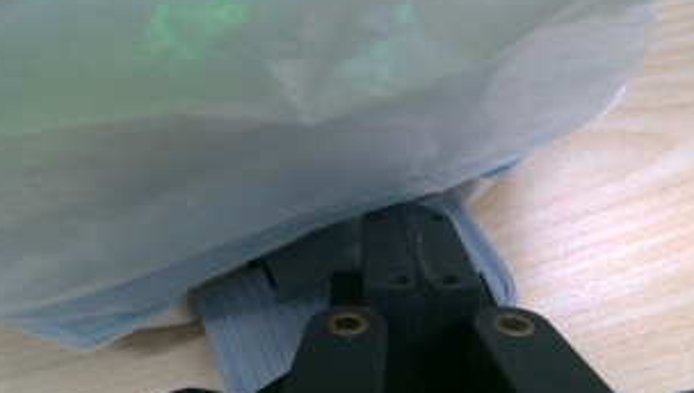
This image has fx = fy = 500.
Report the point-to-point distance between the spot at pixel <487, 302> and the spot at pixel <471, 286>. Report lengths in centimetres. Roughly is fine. 1 cm
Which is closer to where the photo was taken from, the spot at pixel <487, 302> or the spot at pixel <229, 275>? the spot at pixel <487, 302>
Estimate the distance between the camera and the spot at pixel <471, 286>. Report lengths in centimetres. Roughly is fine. 8 cm
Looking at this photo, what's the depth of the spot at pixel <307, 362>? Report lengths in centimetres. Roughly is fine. 6 cm
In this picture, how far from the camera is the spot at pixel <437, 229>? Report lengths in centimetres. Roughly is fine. 9 cm
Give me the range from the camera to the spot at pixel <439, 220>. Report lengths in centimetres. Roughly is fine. 10 cm
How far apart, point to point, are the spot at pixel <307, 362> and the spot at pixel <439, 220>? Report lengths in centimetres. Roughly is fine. 5 cm
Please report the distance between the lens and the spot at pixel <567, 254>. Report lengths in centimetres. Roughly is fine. 13 cm
